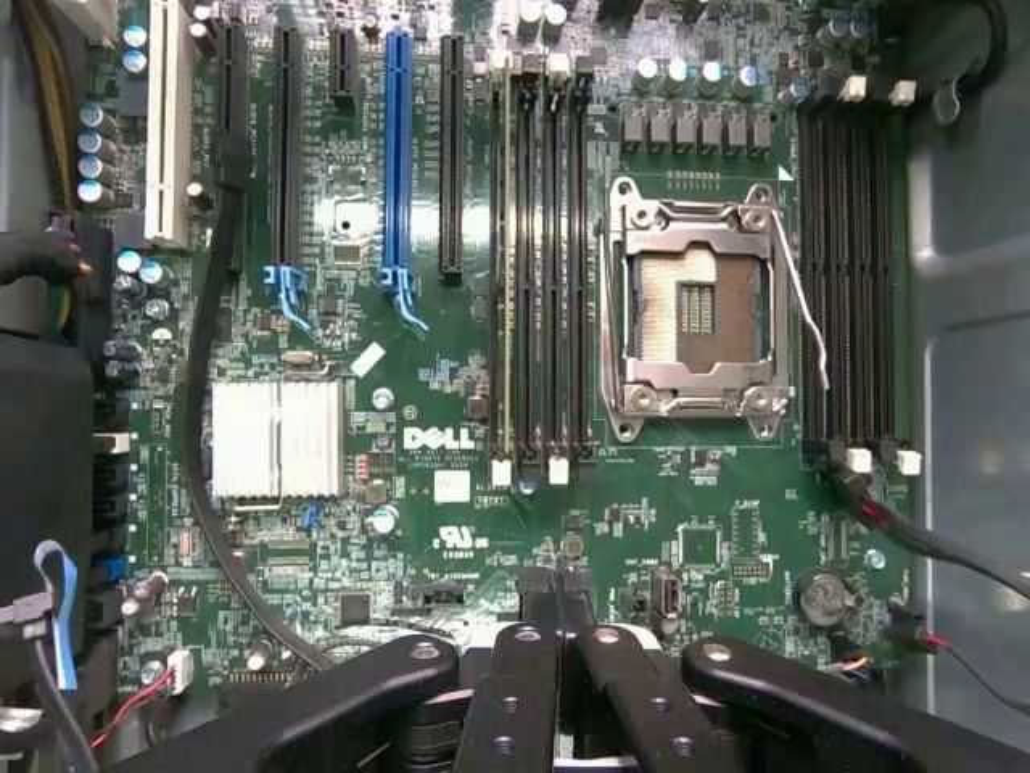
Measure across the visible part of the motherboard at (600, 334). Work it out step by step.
Real size ≈ 30.5 cm
Edge pixels: (105, 350), (904, 325)
Size in pixels = √((904 − 105)² + (350 − 325)²) = 799 px
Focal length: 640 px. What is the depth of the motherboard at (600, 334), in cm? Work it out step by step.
Depth = focal length × real size / size in pixels = 640 × 30.5 / 799 = 24.4 cm
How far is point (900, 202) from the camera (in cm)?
26.0
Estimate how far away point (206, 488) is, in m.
0.230
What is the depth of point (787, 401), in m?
0.248
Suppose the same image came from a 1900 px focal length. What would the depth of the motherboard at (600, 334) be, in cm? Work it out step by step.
Depth = focal length × real size / size in pixels = 1900 × 30.5 / 799 = 72.5 cm
